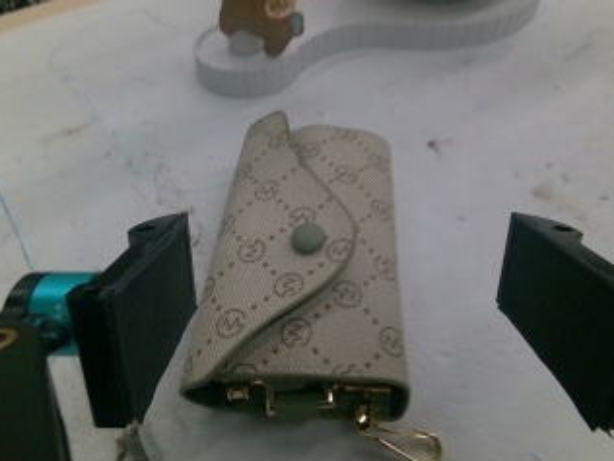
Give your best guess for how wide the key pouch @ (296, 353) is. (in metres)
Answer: Approximately 0.057 metres.
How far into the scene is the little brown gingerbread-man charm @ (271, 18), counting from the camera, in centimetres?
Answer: About 20.2 centimetres.
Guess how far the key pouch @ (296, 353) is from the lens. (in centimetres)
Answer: Roughly 11.0 centimetres.
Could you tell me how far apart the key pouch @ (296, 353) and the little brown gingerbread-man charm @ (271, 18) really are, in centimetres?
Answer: Best guess: 16.3 centimetres.
